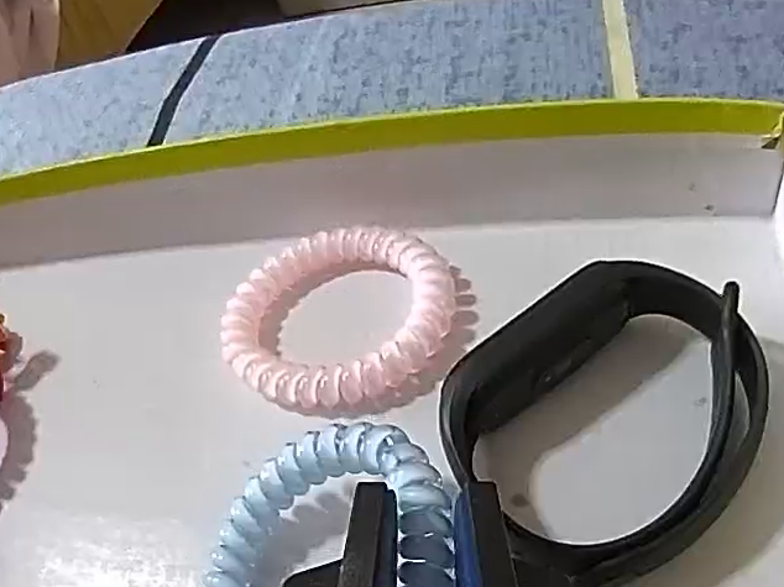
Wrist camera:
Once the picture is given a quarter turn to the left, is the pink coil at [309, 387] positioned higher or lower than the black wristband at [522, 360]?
lower

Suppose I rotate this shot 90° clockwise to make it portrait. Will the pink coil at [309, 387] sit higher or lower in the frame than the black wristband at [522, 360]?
higher

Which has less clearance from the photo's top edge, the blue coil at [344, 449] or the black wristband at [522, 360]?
the black wristband

